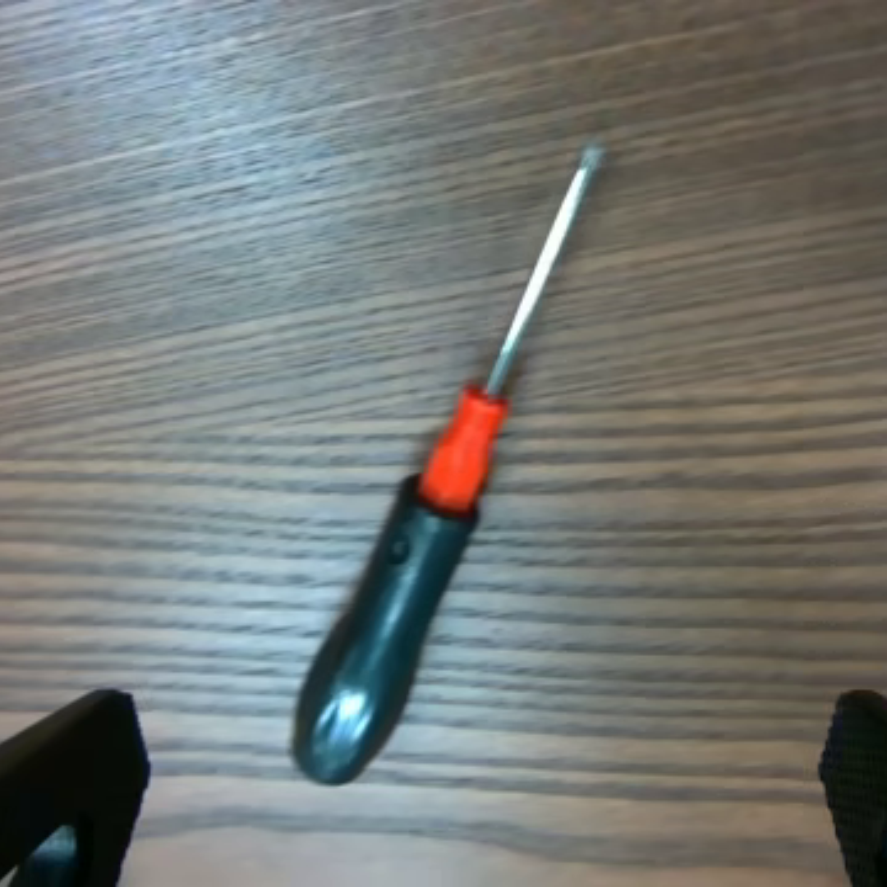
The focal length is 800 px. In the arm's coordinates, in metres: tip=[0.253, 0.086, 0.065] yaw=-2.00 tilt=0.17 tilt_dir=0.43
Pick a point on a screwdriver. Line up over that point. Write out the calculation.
Screwdriver: pixel (370, 654)
Spot straight below the gripper: (532, 480)
Offset right in the image ≈ -0.031 m
Offset up in the image ≈ -0.034 m
Image right, in the arm's axes = (cos(yaw), sin(yaw)) = (cos(-2.00), sin(-2.00)) = (-0.416, -0.909)
Image up, in the arm's axes = (-sin(yaw), cos(yaw)) = (0.909, -0.416)
Move = offset right · image right + offset up · image up = -0.031 · (-0.416, -0.909) + (-0.034) · (0.909, -0.416) = (-0.018, 0.042) m
Target = tip + move = (0.253, 0.086) + (-0.018, 0.042) = (0.235, 0.128) m
Length of the move = √((-0.018)² + 0.042²) = 0.046 m
Lined up before the move (within 0.02 m)? 0.046 ≥ 0.02, so no
